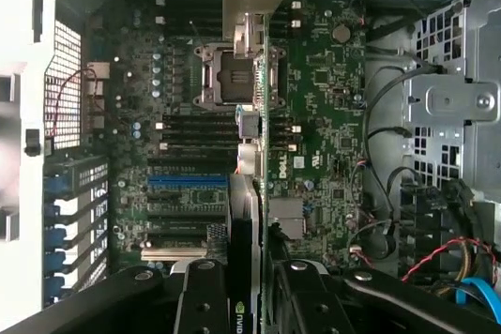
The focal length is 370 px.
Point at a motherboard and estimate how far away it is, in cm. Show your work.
Location: (176, 92)
Endpoints: (93, 131), (360, 131)
Apparent size = 360 - 93 = 267 px
Real size: about 29.8 cm
Depth = focal length * real size / apparent size = 370 * 29.8 / 267 = 41.3 cm
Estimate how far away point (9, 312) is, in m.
0.424
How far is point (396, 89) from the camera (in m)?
0.432
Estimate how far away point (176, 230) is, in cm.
41.2
